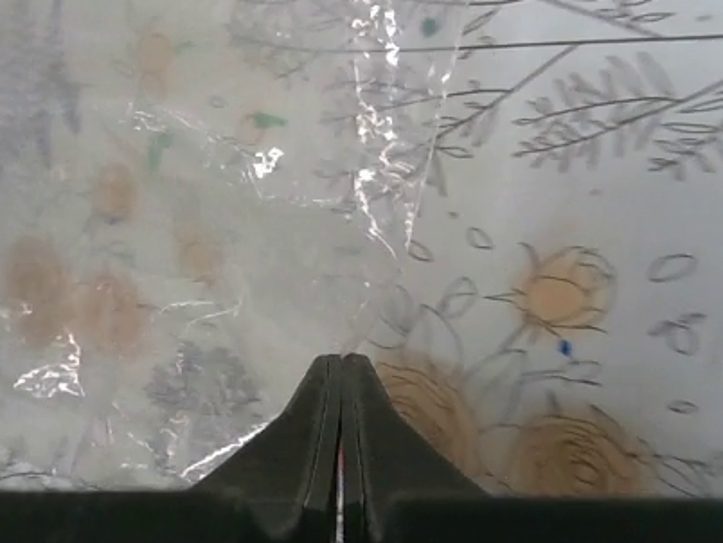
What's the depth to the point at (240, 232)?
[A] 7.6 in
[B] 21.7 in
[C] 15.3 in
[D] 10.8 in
A
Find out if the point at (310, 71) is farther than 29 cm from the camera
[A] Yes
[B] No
B
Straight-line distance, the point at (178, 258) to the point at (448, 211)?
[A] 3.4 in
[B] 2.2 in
A
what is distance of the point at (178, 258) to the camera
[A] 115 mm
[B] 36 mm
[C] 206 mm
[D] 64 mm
C
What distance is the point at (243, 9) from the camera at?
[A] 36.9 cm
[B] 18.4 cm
B
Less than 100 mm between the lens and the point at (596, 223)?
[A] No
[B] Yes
A
